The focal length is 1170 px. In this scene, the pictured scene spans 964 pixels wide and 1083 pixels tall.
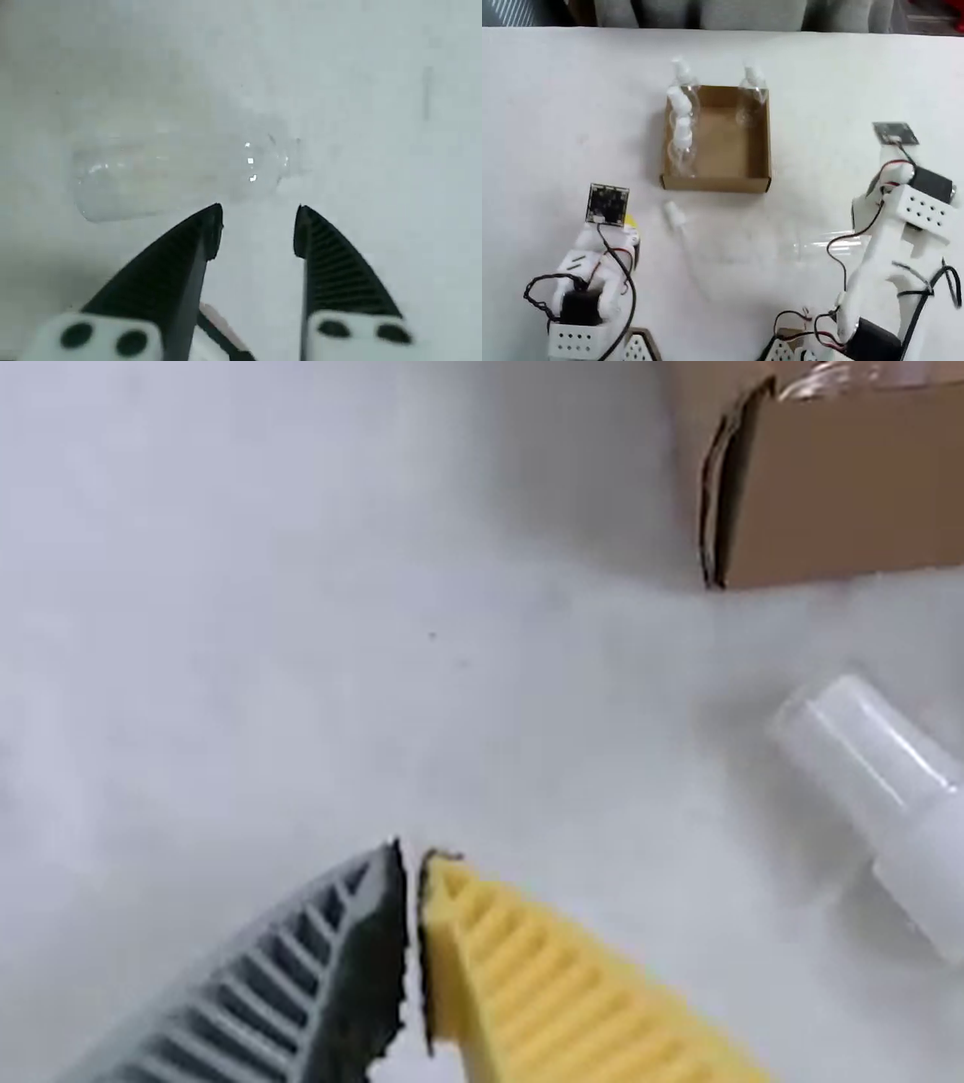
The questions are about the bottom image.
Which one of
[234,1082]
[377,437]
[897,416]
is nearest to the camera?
[234,1082]

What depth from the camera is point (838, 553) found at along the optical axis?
0.18m

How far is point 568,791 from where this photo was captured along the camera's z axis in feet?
0.59

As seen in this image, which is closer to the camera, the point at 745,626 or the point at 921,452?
the point at 921,452

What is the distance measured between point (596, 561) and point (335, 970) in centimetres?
10.6

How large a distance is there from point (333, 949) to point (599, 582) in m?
0.10

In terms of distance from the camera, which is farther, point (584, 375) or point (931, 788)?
point (584, 375)

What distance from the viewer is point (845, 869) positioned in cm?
17.3

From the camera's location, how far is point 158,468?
213 millimetres

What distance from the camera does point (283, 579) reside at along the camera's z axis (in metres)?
0.20

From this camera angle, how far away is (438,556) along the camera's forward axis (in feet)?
0.66

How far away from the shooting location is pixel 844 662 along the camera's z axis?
18.6cm

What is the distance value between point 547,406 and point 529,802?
7.7 centimetres

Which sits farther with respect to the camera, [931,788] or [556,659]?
[556,659]

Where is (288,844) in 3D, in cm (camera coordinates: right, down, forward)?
(-3.0, 1.9, 18.1)

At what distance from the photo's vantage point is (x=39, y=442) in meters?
0.22

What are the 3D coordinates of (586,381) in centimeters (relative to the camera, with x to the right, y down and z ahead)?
(1.9, -6.3, 21.4)

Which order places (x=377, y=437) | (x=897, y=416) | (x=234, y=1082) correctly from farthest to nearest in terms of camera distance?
(x=377, y=437) > (x=897, y=416) > (x=234, y=1082)

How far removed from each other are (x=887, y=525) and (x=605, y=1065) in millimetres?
108

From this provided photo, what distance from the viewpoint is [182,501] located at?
0.21m

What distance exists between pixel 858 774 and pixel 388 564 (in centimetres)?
8.6

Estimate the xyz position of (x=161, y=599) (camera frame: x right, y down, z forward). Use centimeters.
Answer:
(-5.5, -2.1, 20.1)

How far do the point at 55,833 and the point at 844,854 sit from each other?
0.12m
